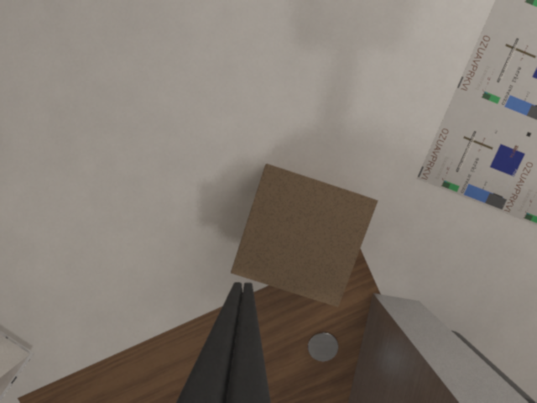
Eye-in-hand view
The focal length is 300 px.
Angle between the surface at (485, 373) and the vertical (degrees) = 0
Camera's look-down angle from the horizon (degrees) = 83
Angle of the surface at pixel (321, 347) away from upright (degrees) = 90
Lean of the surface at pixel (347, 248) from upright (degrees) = 90
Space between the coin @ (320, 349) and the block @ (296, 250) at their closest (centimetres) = 3
